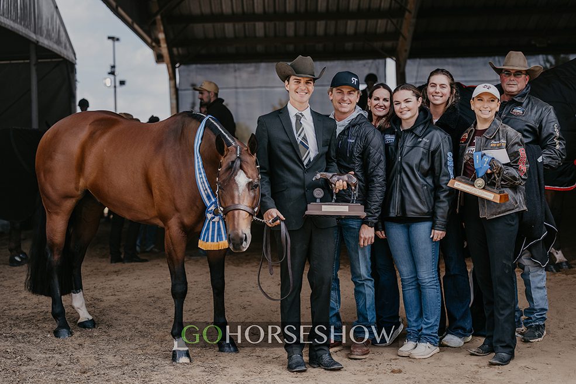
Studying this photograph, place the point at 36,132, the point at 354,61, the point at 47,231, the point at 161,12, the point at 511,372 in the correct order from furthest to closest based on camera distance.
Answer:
1. the point at 354,61
2. the point at 161,12
3. the point at 36,132
4. the point at 47,231
5. the point at 511,372

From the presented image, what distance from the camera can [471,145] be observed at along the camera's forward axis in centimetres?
347

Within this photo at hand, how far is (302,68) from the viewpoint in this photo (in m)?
3.23

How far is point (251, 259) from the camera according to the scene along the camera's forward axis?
7512mm

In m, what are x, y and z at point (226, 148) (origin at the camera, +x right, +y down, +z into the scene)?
(-0.37, -0.26, 3.29)

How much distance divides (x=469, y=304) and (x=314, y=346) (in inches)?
47.1

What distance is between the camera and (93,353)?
3785 millimetres

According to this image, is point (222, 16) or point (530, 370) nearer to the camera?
point (530, 370)

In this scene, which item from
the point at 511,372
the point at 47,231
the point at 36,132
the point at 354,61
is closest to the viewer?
the point at 511,372

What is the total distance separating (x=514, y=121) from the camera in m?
3.64

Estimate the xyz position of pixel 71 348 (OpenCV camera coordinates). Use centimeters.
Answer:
(-155, 112, 392)

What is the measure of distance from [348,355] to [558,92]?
156 inches

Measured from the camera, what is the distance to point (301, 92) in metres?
3.27

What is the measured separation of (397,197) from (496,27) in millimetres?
10564

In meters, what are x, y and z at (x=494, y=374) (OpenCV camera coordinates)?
(1.20, 1.06, 3.19)

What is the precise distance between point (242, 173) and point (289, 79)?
2.11ft

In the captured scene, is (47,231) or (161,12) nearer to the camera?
(47,231)

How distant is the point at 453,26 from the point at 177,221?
10647 mm

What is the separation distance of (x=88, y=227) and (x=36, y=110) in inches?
234

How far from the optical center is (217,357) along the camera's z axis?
3658 millimetres

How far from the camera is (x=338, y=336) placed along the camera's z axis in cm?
377

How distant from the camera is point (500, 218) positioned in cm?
333

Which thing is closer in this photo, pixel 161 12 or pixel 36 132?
pixel 36 132
